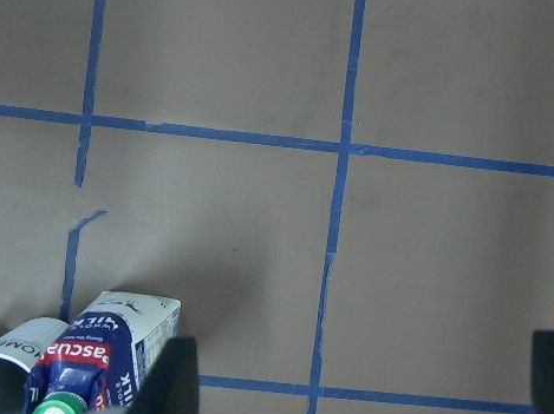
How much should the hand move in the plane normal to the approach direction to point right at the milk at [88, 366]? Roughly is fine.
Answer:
left: 17 cm, then down: 11 cm
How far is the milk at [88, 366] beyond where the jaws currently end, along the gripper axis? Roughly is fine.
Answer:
19 cm
